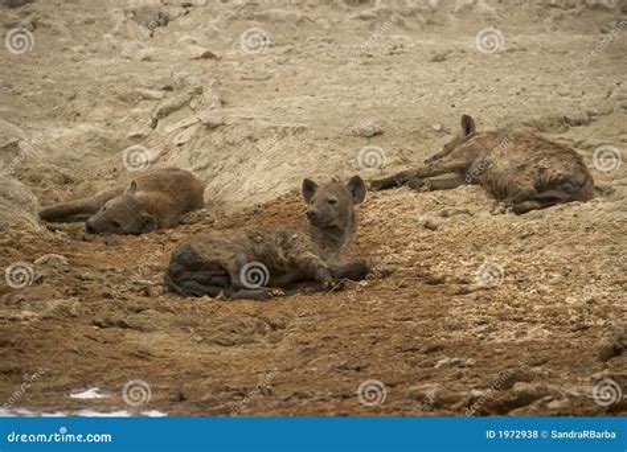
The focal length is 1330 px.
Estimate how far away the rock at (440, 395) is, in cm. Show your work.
Edge pixels: (412, 386), (456, 403)
True size: about 24.6 cm
Apparent size = sqrt((456 - 412)^2 + (403 - 386)^2) = 47 px
Distance = focal length * true size / apparent size = 1330 * 24.6 / 47 = 696.1 cm
